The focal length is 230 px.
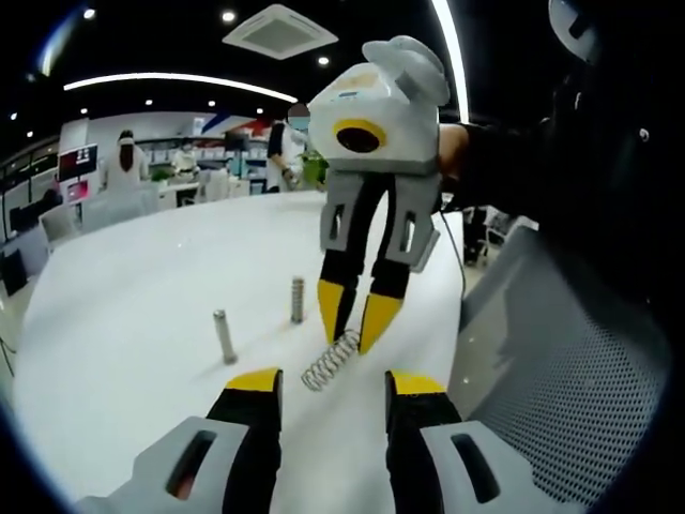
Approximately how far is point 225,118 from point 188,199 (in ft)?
8.962

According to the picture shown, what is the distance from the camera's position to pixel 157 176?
2.820 m

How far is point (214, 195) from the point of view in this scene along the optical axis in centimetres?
263.8

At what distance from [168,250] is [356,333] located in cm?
50.8

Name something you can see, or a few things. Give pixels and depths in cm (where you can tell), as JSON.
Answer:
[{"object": "spring", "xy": [329, 360], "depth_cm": 14.0}, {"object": "mesh chair", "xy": [557, 376]}]

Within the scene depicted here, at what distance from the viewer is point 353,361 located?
211 mm

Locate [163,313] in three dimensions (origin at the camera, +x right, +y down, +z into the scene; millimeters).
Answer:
(-235, 64, 228)

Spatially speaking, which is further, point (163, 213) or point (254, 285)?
point (163, 213)

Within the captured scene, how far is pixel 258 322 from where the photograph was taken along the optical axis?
25.1cm

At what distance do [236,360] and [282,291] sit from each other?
0.144 m

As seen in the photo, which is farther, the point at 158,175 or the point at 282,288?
the point at 158,175

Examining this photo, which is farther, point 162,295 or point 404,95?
point 162,295

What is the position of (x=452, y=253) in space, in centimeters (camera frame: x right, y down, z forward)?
(31.4, -3.2, 58.3)

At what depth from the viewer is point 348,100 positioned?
87 mm

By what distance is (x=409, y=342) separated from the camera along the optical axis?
0.801 ft

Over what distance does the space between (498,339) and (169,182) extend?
3752 mm

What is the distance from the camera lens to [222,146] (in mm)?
3933

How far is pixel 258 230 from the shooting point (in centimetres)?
60.7
